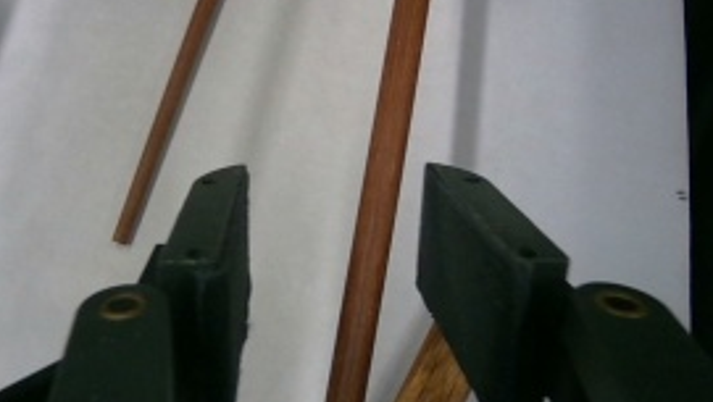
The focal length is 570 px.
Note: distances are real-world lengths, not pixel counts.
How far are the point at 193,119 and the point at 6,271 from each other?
73 millimetres

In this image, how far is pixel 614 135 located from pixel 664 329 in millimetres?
121

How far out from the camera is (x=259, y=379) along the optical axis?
0.157m

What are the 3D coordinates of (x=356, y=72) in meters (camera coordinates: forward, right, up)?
(0.180, 0.000, 0.041)

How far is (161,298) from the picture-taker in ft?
0.220

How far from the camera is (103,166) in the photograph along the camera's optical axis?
6.72 inches

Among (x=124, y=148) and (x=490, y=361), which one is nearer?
(x=490, y=361)

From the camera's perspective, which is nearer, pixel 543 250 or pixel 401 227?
pixel 543 250

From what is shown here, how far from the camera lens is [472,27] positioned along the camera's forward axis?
0.604 feet

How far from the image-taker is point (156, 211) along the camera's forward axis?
16.8 cm

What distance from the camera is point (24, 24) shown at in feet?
0.596

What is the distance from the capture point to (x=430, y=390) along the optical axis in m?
0.148

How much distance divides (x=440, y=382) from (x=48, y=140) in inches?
5.42

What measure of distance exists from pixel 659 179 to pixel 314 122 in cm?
10.0

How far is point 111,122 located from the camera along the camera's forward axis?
17.4 cm

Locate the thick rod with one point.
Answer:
(390, 158)

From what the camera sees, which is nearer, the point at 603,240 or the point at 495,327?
the point at 495,327

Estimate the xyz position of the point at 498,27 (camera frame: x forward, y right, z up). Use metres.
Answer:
(0.184, 0.044, 0.055)
